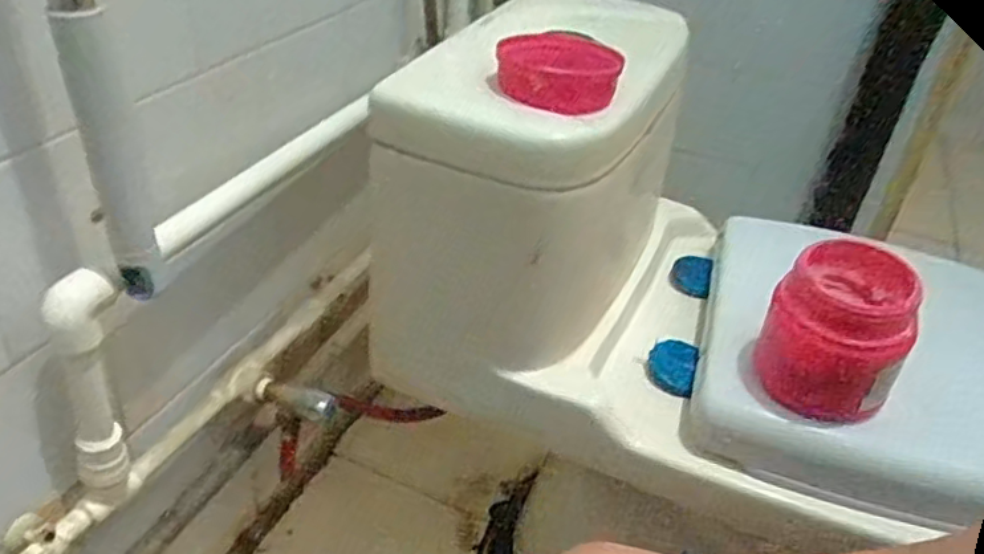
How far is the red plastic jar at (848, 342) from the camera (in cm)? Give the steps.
Edges: (880, 246), (796, 414)
Physical span ≈ 14.2 cm
Apparent span = √((880 - 796)² + (414 - 246)²) = 188 px
Focal length ≈ 760 px
Depth = focal length · physical span / apparent span = 760 · 14.2 / 188 = 57.4 cm
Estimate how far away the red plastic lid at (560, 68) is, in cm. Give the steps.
Edges: (495, 55), (617, 86)
Physical span ≈ 9.7 cm
Apparent span = √((617 - 495)² + (86 - 55)²) = 126 px
Depth = focal length · physical span / apparent span = 760 · 9.7 / 126 = 58.5 cm
